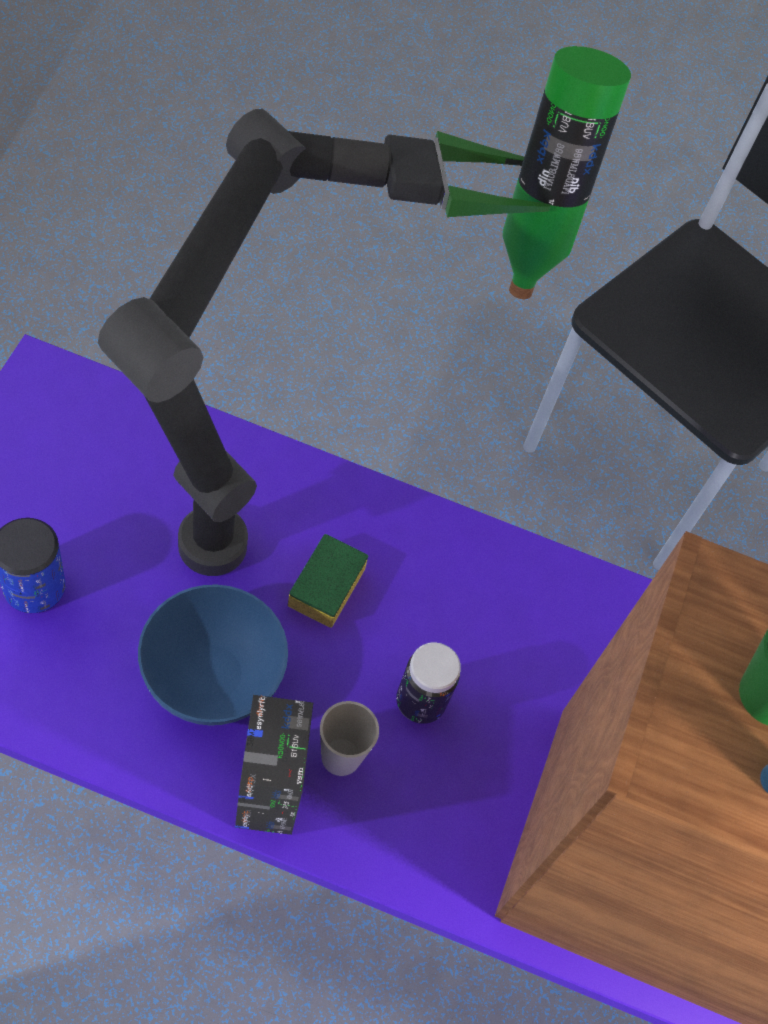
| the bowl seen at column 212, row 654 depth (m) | 1.59 |
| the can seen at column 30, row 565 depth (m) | 1.50 |
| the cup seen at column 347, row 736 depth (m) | 1.55 |
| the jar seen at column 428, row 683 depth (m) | 1.49 |
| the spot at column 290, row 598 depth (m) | 1.61 |
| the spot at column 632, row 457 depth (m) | 2.93 |
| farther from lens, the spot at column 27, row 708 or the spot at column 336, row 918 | spot at column 336, row 918 |
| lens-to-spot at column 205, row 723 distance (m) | 1.49 |
